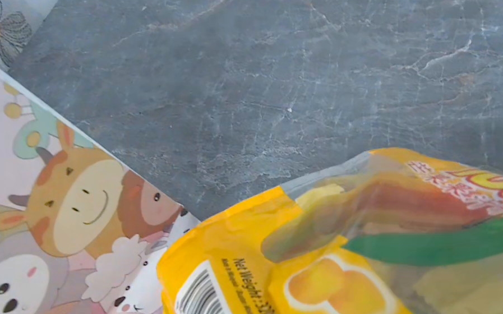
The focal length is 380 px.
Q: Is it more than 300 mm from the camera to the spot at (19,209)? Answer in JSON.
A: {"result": false}
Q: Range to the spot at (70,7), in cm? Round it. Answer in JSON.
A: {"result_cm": 64}
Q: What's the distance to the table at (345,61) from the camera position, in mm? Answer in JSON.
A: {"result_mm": 346}
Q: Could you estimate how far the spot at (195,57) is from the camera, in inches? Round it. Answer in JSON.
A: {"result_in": 17}
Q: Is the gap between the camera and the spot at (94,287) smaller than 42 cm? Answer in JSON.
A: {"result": true}
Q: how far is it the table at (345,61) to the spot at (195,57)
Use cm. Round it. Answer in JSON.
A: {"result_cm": 18}
